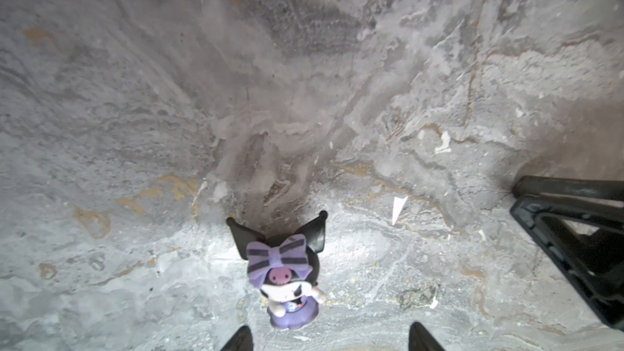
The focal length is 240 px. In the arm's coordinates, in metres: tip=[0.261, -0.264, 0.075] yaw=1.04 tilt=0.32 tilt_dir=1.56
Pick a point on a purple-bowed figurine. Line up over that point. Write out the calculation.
Purple-bowed figurine: at (285, 277)
Going straight down, the gripper lands at: (315, 285)
Error right in the image ~ -0.015 m
Error up in the image ~ 0.010 m
Image right, in the arm's axes = (cos(yaw), sin(yaw)) = (cos(1.04), sin(1.04)) = (0.506, 0.862)
Image up, in the arm's axes = (-sin(yaw), cos(yaw)) = (-0.862, 0.506)
Move = error right * image right + error up * image up = -0.015 * (0.506, 0.862) + 0.010 * (-0.862, 0.506) = (-0.016, -0.008) m
New position = tip + move = (0.261, -0.264) + (-0.016, -0.008) = (0.245, -0.272) m
Distance to move = sqrt((-0.016)**2 + (-0.008)**2) = 0.018 m
Lined up to begin with (within 0.02 m)? 0.018 < 0.02, so yes
